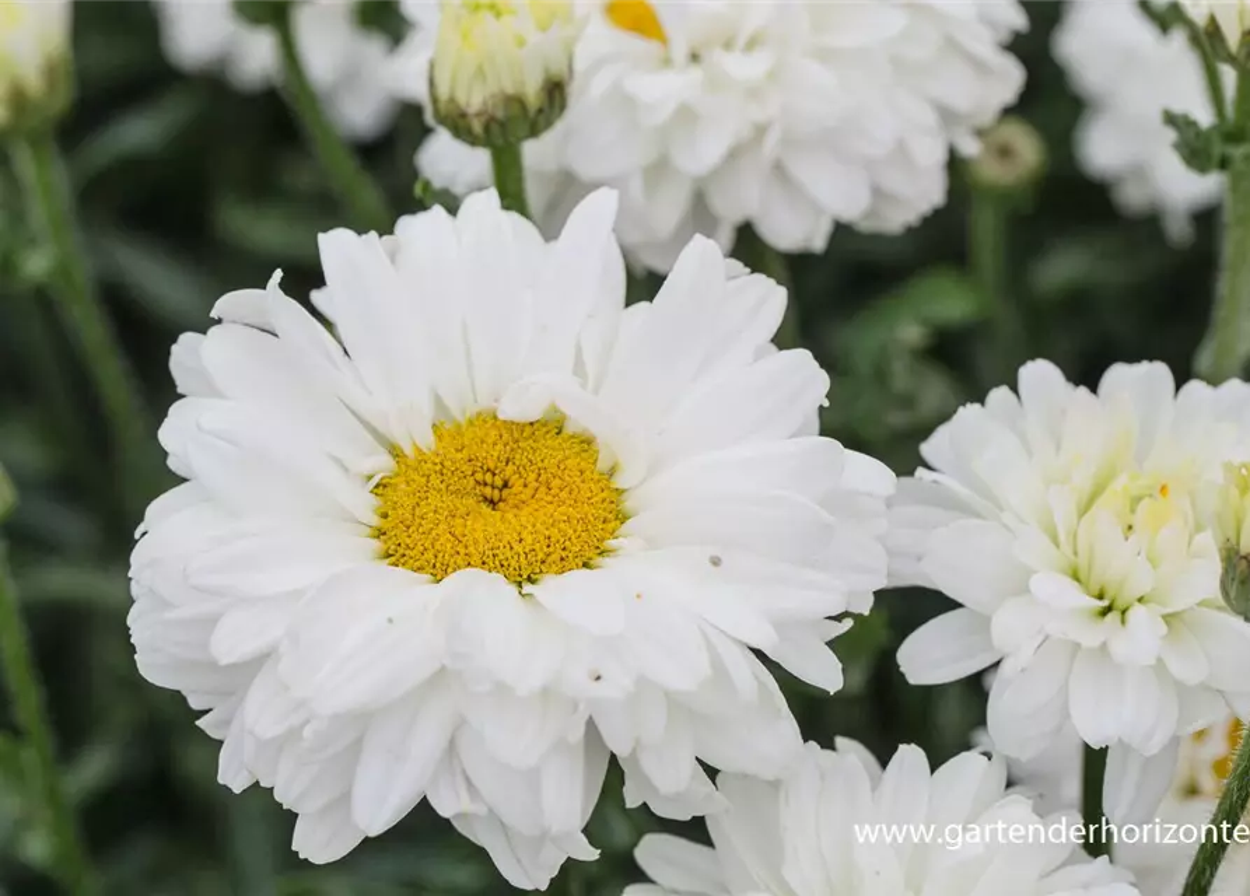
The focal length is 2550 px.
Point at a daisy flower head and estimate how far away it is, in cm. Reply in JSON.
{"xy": [500, 532], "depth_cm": 25.8}
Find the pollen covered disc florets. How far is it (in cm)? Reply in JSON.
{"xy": [499, 500], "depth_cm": 26.1}
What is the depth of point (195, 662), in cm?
25.3
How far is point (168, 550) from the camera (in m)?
0.251
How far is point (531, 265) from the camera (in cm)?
26.4
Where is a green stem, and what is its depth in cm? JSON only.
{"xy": [88, 317], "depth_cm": 33.9}
